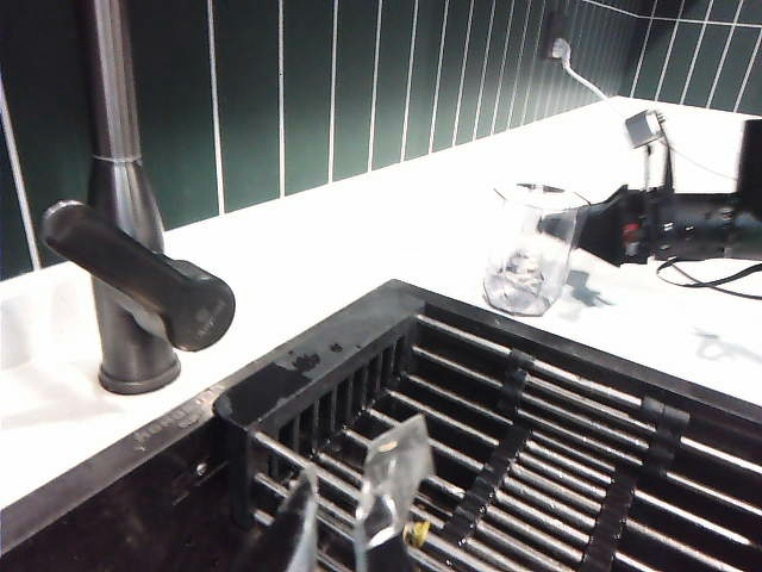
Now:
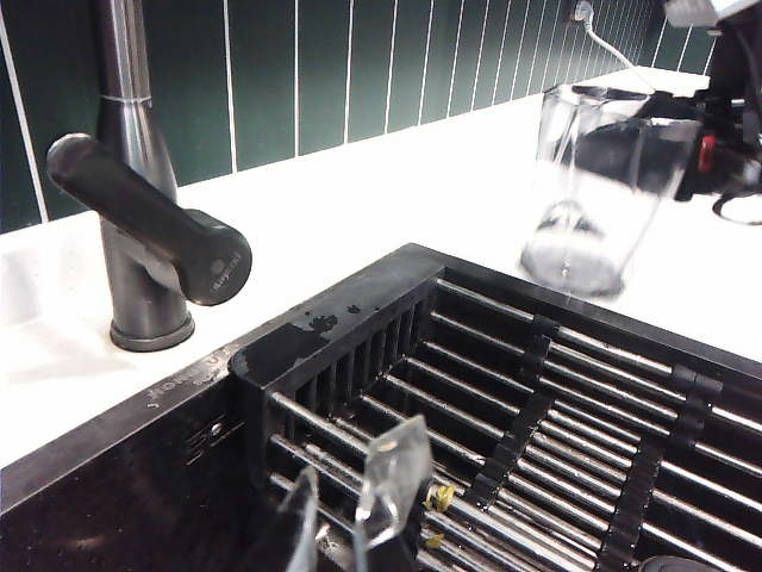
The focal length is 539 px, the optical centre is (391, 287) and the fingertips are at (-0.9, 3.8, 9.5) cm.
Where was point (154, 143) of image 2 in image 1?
[143, 198]
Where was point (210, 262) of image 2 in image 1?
[195, 311]
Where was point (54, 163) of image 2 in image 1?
[48, 229]
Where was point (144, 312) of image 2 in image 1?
[132, 357]
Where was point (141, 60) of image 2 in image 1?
[131, 122]
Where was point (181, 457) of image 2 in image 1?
[167, 497]
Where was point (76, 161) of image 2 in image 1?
[68, 226]
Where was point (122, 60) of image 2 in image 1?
[113, 123]
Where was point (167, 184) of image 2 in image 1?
[155, 237]
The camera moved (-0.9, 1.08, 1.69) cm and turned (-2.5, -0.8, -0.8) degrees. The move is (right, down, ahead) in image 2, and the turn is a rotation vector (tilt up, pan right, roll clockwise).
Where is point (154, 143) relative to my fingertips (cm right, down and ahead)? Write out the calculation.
Match in image 1: (143, 198)
Lens distortion: small
With the camera's turn undone = (143, 198) rotated by (2.5, 0.8, 0.8) degrees = (151, 171)
Disparity in y = 171 - 143 = 28 px
Pixels from centre = 171 - 287 = -116 px
Depth = (focal length × move down - pixels from centre × move ahead) / disparity = (539 × 1.08 - (-116) × 1.69) / 28 = (582.12 - (-196.04)) / 28 = 778.16 / 28 = 27.8 cm
Right of the camera = (x - centre x) × depth / focal length = (154 - 391) × 27.8 / 539 = -12.2 cm
Down from the camera = (y - centre y) × depth / focal length = (143 - 287) × 27.8 / 539 = -7.4 cm
From the fingertips = (right, down, depth) - fingertips = (-12.2, -7.4, 27.8) - (-0.9, 3.8, 9.5) = (-11.3, -11.2, 18.3) cm
Is that point where the fingertips would close? no
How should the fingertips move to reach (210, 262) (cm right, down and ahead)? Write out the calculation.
Match in image 1: (195, 311)
Lens distortion: small
With the camera's turn undone = (195, 311) rotated by (2.5, 0.8, 0.8) degrees = (203, 285)
Disparity in y = 285 - 262 = 23 px
Pixels from centre = 285 - 287 = -2 px
Depth = (focal length × move down - pixels from centre × move ahead) / disparity = (539 × 1.08 - (-2) × 1.69) / 23 = (582.12 - (-3.38)) / 23 = 585.5 / 23 = 25.5 cm
Right of the camera = (x - centre x) × depth / focal length = (210 - 391) × 25.5 / 539 = -8.6 cm
Down from the camera = (y - centre y) × depth / focal length = (262 - 287) × 25.5 / 539 = -1.2 cm
From the fingertips = (right, down, depth) - fingertips = (-8.6, -1.2, 25.5) - (-0.9, 3.8, 9.5) = (-7.7, -5.0, 16.0) cm
Is that point where the fingertips would close? no
